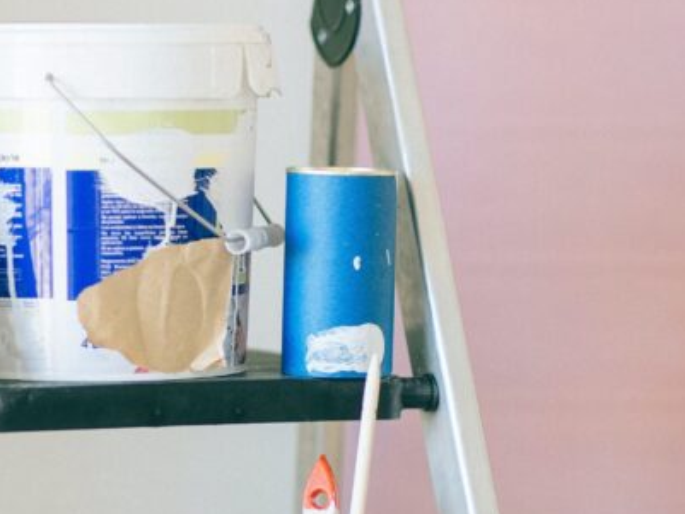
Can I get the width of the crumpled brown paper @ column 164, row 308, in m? 0.10 meters, roughly.
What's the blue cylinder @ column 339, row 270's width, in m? I'd put it at 0.08 meters.
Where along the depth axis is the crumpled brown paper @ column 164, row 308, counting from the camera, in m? Looks like 1.73 meters.
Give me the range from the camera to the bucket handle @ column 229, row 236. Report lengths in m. Close to 1.75 meters.
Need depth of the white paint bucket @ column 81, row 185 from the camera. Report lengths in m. Its depth is about 1.69 meters.
